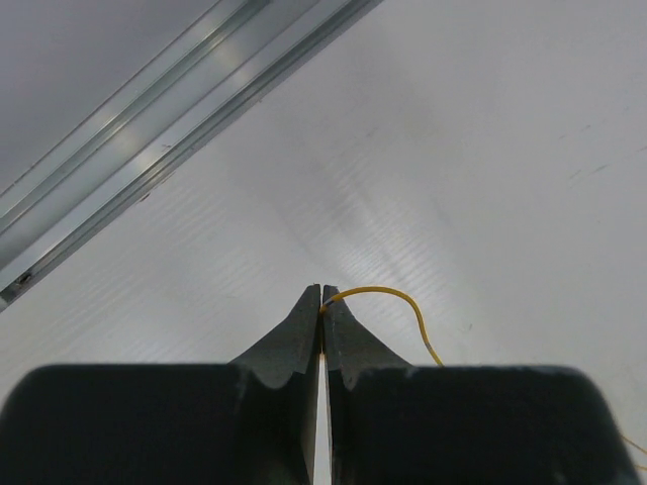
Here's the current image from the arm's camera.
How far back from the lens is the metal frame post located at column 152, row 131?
214mm
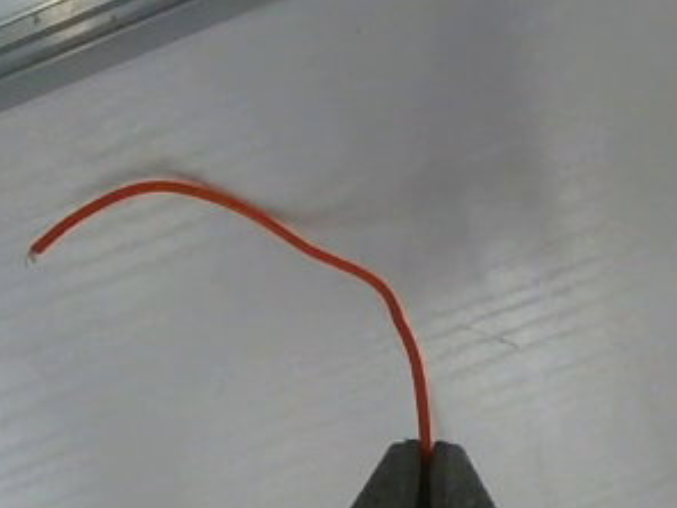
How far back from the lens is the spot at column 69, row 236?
173mm
